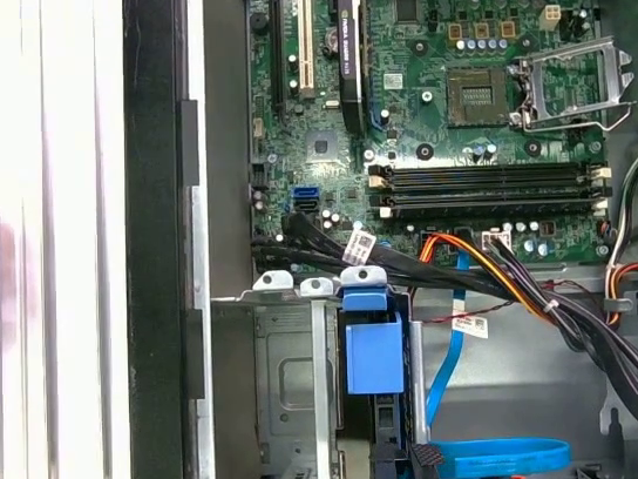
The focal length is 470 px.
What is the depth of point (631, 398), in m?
0.214
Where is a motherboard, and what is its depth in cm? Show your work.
Position in the image: (389, 132)
Endpoints: (251, 131), (602, 131)
Apparent span = 602 - 251 = 351 px
Physical span ≈ 24.2 cm
Distance = focal length · physical span / apparent span = 470 · 24.2 / 351 = 32.4 cm
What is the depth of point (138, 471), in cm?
15.7
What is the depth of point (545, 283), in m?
0.320
